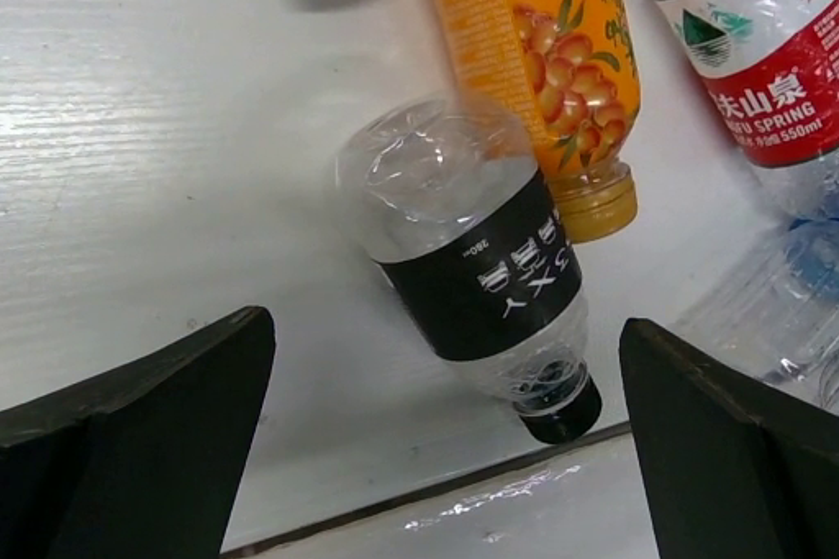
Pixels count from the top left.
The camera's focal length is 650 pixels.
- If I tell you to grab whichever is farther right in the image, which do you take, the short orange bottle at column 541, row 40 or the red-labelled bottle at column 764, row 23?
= the red-labelled bottle
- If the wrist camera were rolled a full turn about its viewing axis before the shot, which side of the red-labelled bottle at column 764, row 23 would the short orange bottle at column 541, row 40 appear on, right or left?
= left
